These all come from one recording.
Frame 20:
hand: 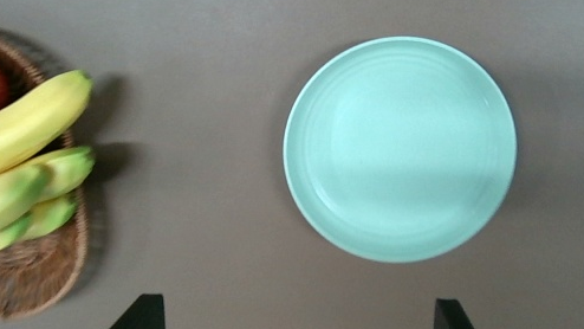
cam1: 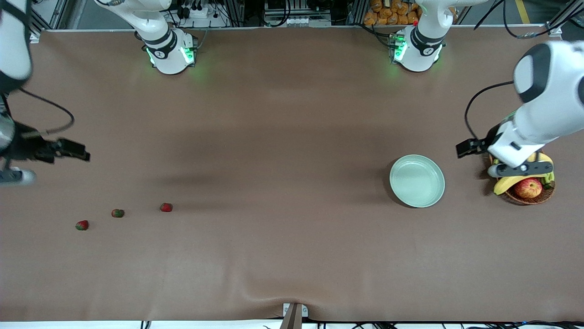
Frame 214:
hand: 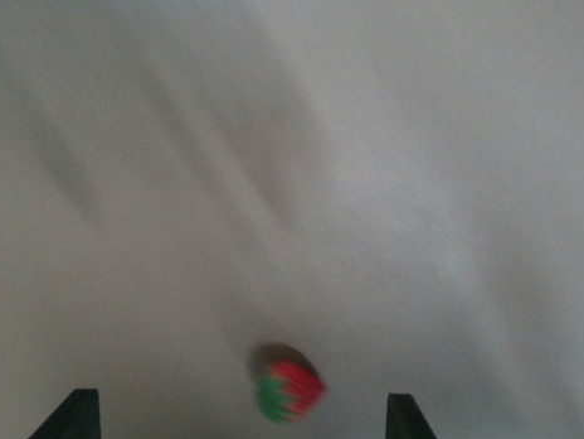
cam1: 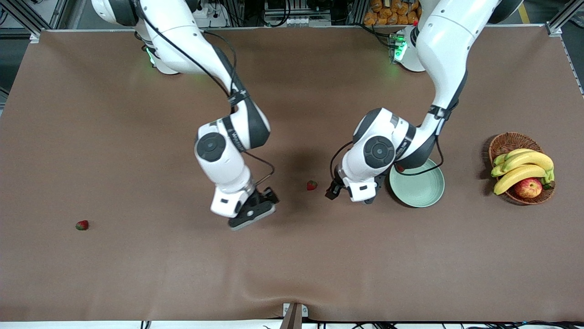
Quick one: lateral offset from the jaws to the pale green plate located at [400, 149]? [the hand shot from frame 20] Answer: right 7.4cm
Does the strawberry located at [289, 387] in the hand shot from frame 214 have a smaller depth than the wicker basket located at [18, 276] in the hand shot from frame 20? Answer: yes
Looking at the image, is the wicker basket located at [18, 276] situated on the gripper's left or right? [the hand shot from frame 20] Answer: left
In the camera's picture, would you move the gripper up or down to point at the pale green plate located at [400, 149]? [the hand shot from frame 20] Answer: up
